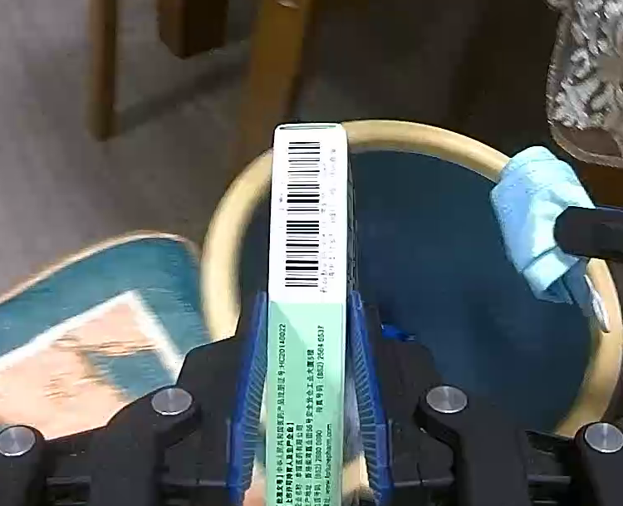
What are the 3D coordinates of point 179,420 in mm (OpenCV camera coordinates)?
(-21, 27, 77)

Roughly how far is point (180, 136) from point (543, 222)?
0.605 meters

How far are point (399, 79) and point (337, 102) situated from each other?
0.151m

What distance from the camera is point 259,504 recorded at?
22.8 cm

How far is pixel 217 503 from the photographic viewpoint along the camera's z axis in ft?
0.223

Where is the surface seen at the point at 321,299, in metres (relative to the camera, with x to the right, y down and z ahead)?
(0.002, 0.010, 0.114)

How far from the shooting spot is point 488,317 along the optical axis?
430mm

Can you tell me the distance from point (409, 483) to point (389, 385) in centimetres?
2.2

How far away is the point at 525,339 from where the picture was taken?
1.253 feet

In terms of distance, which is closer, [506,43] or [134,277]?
[134,277]

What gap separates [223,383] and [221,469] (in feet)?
0.068

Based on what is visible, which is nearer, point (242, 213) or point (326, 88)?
point (242, 213)

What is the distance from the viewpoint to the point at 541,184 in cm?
20.1

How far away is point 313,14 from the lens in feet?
1.041

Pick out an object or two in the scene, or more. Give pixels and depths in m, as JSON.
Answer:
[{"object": "pale green medicine box", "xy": [308, 304], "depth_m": 0.115}, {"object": "mask", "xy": [541, 213], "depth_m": 0.197}]

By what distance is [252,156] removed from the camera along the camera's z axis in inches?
16.82

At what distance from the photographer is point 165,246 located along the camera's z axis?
1.046 feet

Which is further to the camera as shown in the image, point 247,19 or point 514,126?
point 247,19
